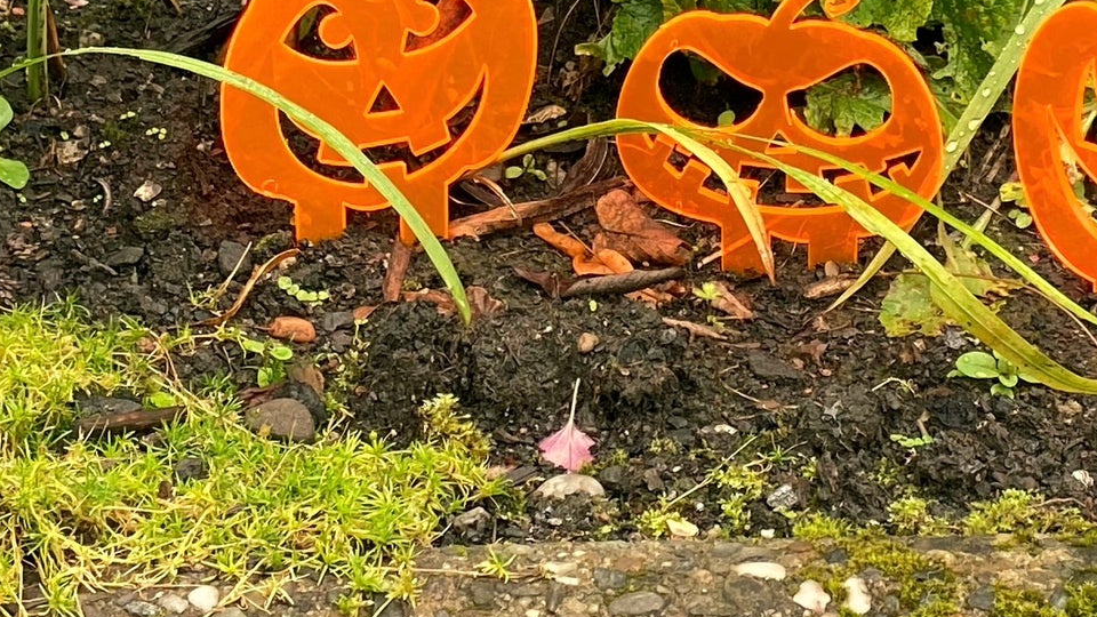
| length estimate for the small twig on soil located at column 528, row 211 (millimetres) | 61 |
